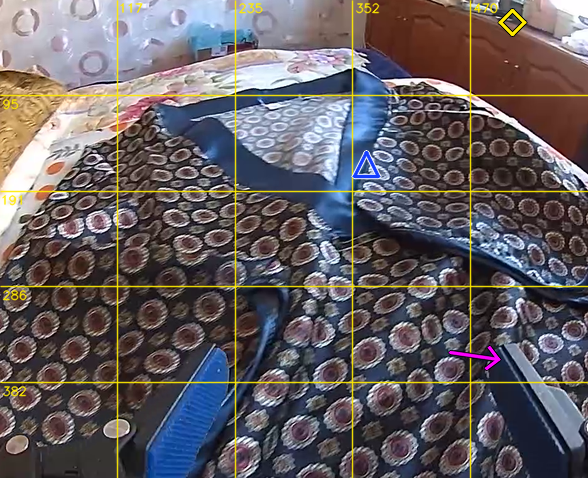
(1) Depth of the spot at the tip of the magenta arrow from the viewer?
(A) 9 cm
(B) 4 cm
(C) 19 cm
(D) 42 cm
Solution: A
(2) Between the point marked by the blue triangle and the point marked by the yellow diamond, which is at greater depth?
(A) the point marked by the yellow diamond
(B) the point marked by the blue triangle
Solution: A
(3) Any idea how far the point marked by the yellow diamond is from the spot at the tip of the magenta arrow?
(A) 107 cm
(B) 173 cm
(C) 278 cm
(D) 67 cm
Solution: B
